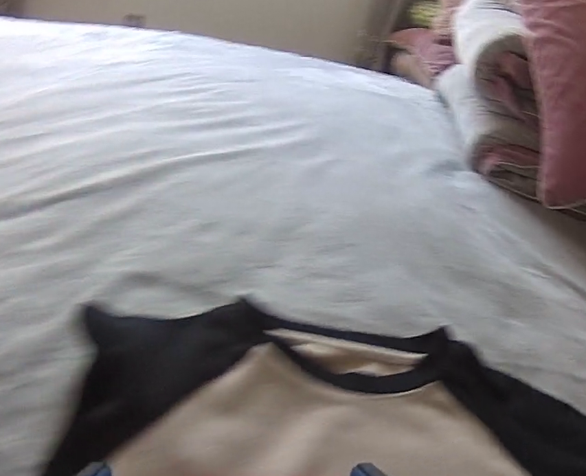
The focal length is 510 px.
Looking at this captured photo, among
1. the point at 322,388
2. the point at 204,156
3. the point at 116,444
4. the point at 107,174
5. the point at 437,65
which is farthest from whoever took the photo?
the point at 437,65

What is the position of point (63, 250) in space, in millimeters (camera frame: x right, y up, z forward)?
(-177, -4, 373)

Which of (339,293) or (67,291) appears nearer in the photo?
(67,291)

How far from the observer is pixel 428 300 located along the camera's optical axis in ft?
1.428

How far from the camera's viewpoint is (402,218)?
0.564m

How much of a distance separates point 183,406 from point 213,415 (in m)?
0.022

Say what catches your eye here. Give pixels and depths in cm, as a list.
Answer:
- white bed sheet [30, 175]: 46.3 cm
- beige T-shirt [276, 417]: 28.2 cm

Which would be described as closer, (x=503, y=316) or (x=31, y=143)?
(x=503, y=316)

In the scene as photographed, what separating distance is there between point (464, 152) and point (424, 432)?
680 millimetres

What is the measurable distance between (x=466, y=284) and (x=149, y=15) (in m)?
2.173

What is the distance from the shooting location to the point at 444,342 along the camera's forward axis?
36.0cm

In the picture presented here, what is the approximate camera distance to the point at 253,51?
1251mm

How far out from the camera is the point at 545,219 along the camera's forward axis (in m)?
0.717

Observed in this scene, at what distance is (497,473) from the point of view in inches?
11.27

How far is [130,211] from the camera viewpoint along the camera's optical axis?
0.443m

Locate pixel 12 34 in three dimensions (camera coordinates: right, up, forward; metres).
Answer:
(-0.652, 0.540, 1.060)

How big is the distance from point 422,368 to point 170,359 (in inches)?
6.91

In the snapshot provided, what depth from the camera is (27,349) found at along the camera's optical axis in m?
0.278
